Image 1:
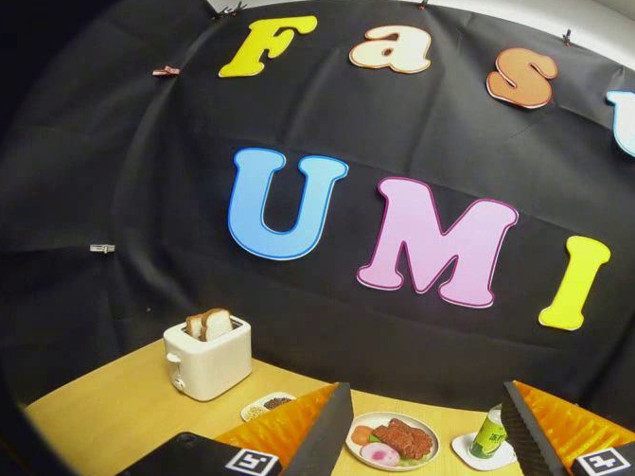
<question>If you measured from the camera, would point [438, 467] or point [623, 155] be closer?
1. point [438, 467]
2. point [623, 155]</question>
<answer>1</answer>
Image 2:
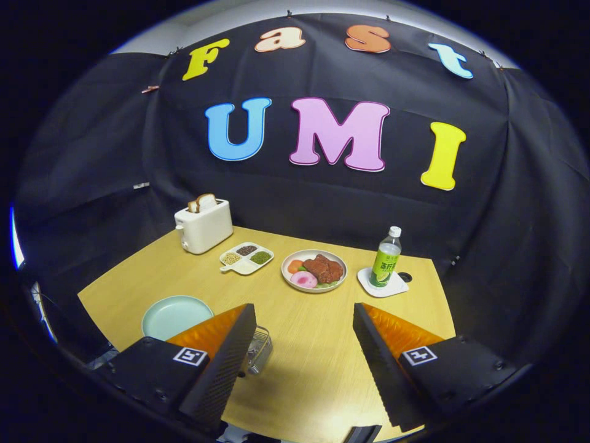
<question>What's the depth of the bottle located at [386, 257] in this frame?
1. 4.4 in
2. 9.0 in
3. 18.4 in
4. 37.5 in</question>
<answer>3</answer>
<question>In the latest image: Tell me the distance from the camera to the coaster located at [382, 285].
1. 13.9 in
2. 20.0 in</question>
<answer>2</answer>
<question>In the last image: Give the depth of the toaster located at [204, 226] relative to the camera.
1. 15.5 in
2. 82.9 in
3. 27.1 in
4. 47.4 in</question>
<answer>3</answer>
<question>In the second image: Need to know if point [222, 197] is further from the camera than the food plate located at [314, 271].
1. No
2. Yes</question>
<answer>2</answer>
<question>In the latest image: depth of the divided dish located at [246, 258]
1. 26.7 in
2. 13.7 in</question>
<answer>1</answer>
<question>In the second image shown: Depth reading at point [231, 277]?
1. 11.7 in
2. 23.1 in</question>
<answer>2</answer>
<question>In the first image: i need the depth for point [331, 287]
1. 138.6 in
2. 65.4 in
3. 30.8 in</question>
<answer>3</answer>
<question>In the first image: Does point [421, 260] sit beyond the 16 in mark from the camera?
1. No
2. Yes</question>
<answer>2</answer>
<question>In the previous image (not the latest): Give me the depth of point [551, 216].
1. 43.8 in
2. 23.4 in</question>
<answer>2</answer>
